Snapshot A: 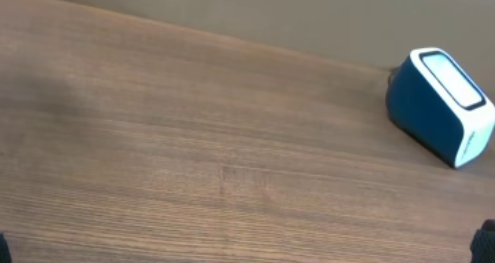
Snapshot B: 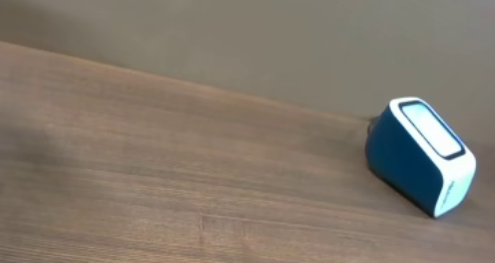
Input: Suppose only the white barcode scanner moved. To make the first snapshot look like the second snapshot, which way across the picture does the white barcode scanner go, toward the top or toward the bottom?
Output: toward the bottom
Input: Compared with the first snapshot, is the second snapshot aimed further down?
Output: no
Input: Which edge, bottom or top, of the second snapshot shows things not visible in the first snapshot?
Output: top
